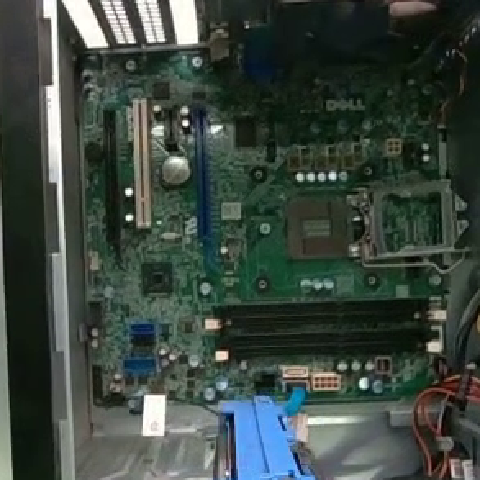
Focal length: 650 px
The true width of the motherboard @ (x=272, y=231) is 10 in.
